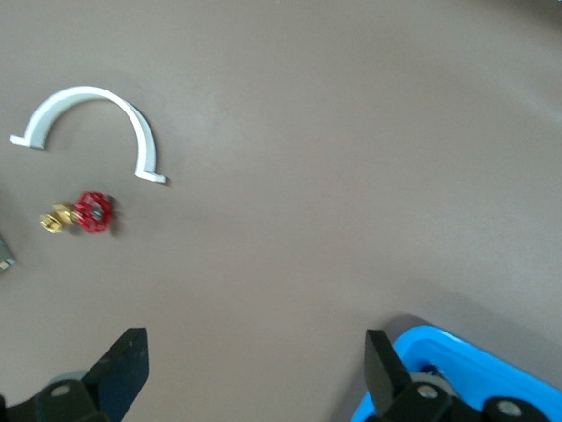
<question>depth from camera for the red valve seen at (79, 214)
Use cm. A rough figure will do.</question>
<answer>Maybe 42 centimeters.</answer>
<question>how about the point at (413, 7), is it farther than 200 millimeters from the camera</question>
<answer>yes</answer>
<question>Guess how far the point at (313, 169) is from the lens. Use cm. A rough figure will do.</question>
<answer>It's roughly 44 centimeters from the lens.</answer>
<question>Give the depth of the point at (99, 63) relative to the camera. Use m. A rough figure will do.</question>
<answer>0.46 meters from the camera.</answer>
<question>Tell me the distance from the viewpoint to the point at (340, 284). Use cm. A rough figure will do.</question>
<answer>Maybe 44 centimeters.</answer>
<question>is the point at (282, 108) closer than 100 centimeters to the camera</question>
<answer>yes</answer>
